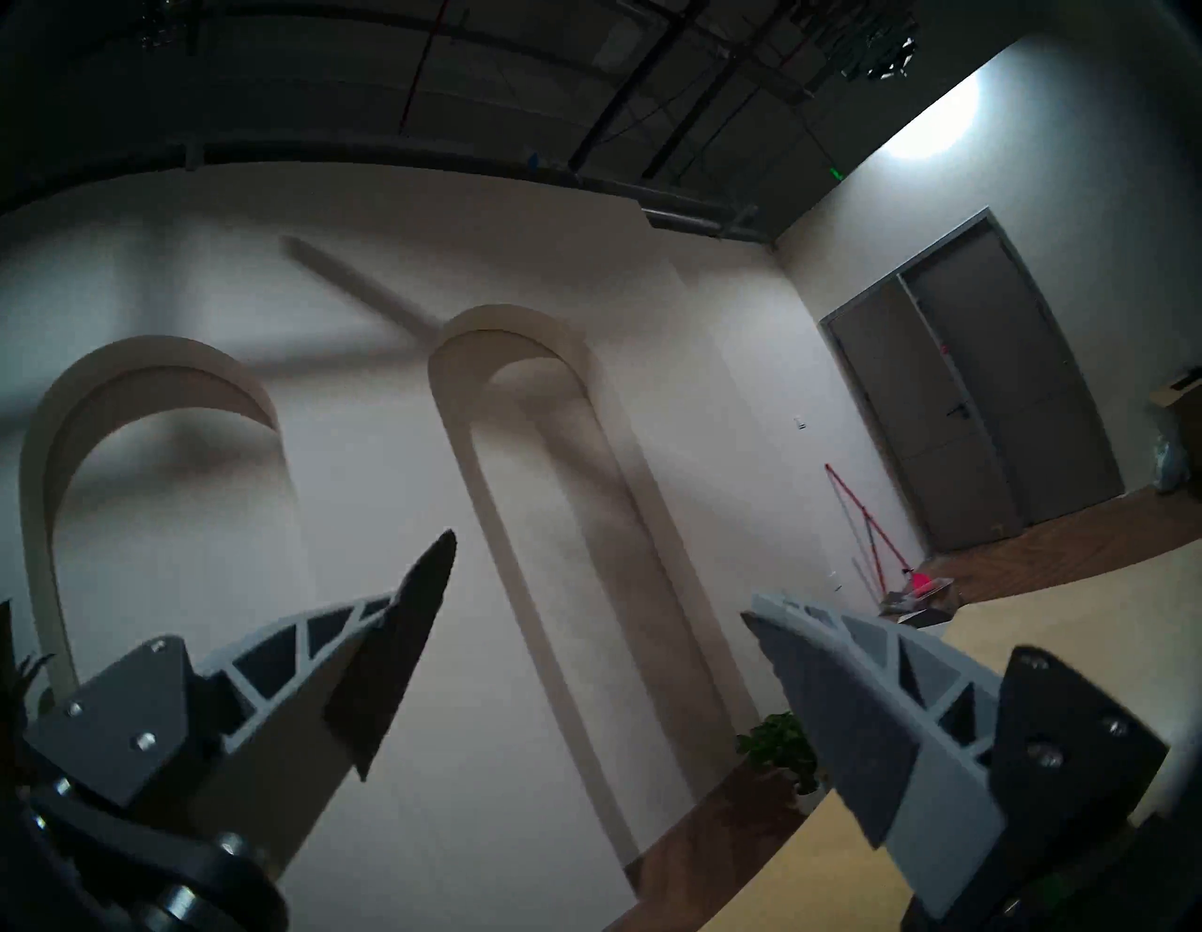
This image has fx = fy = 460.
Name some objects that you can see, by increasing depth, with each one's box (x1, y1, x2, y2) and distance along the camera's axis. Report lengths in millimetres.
- green potted plant: [736, 712, 828, 815], 1508 mm
- gray double door: [827, 220, 1122, 552], 2881 mm

